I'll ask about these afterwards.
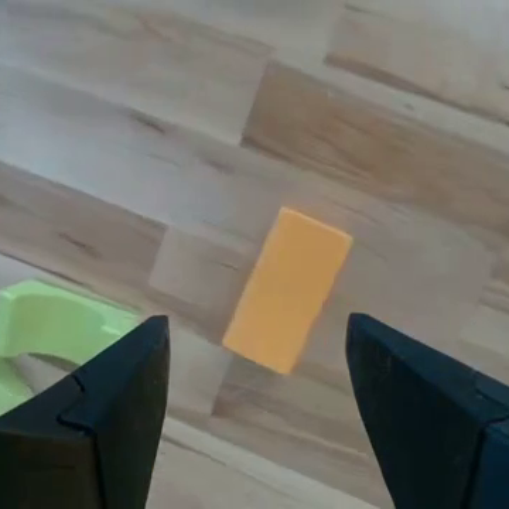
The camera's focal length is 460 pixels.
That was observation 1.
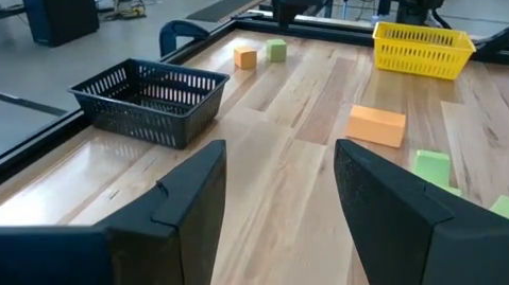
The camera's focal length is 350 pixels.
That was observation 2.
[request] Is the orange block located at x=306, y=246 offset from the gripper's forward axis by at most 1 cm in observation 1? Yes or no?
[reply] No
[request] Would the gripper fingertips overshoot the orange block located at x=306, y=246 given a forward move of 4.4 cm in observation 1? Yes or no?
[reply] No
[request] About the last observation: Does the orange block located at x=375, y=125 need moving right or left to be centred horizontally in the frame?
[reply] Left
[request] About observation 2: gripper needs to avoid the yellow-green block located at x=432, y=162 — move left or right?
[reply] Left
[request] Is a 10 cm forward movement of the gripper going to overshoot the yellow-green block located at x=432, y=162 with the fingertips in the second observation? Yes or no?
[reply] No
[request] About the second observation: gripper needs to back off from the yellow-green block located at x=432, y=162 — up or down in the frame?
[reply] Up
